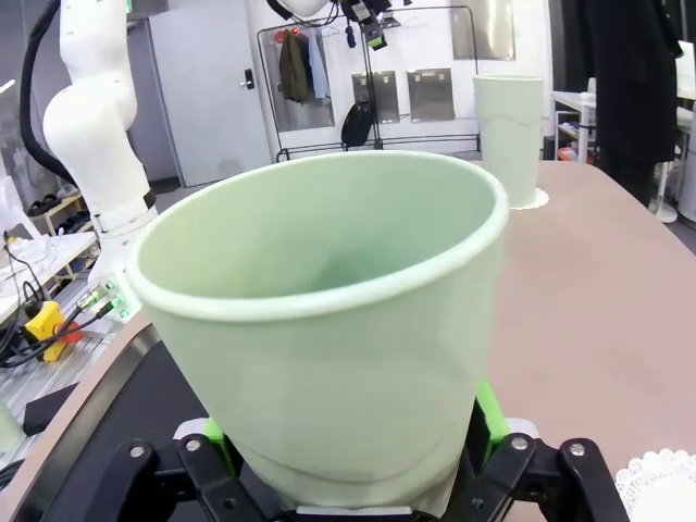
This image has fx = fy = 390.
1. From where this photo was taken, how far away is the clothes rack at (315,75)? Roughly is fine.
around 3.4m
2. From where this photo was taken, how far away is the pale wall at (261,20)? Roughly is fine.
around 3.2m
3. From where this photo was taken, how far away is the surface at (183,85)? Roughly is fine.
around 3.5m
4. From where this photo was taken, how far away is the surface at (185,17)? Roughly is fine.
around 3.1m
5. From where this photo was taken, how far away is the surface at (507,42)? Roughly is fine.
around 3.1m
